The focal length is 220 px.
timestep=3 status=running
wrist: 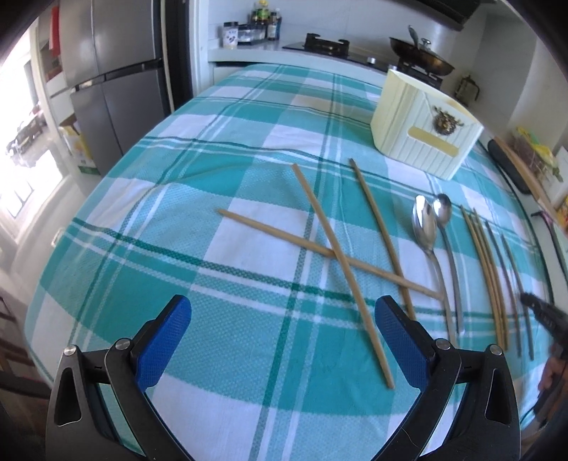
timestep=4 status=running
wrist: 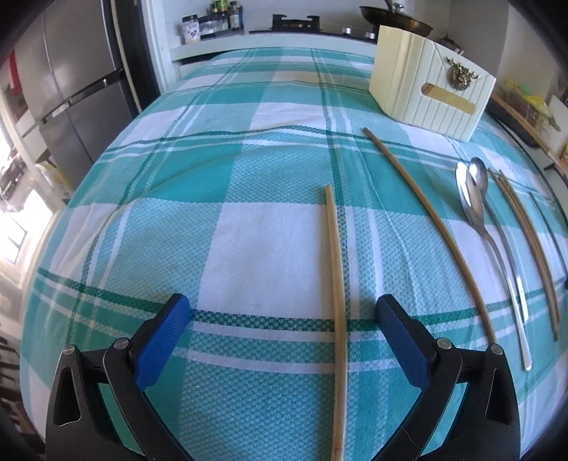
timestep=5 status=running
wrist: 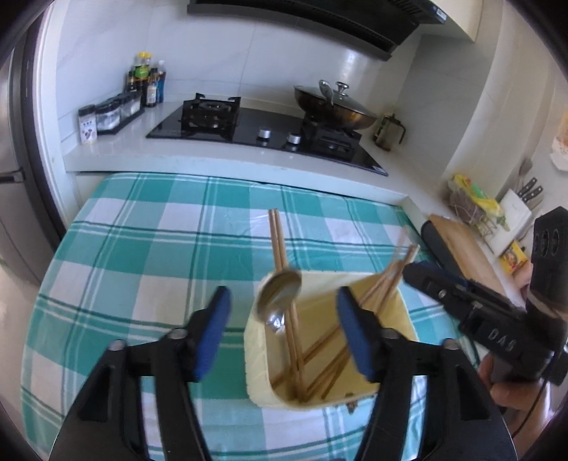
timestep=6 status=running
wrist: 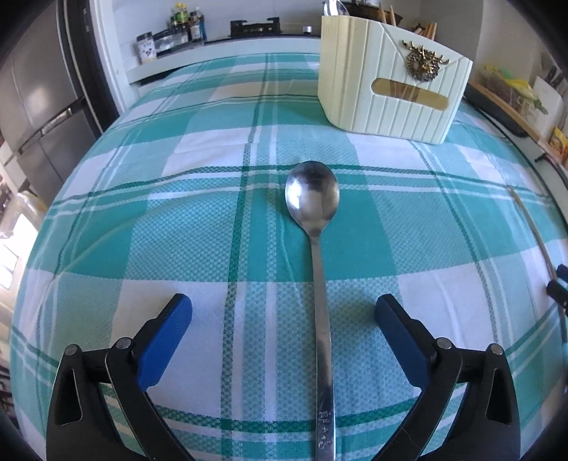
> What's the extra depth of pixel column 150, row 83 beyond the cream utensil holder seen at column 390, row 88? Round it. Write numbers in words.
thirty-two centimetres
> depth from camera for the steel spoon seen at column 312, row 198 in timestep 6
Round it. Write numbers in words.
fourteen centimetres
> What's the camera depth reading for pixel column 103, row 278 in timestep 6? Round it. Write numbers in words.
twelve centimetres
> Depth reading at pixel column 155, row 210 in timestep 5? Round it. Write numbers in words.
thirty-eight centimetres
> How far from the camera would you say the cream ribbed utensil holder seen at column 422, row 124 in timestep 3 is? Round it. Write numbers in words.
twenty-four centimetres
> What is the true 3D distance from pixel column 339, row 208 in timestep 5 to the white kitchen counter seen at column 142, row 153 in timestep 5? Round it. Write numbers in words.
fifty-one centimetres
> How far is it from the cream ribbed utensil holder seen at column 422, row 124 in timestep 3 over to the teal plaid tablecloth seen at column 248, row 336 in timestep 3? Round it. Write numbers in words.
thirty-four centimetres
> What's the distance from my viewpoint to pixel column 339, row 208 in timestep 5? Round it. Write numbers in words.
fifty-four centimetres
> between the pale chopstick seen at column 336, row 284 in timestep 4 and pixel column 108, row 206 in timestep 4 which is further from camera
pixel column 108, row 206 in timestep 4
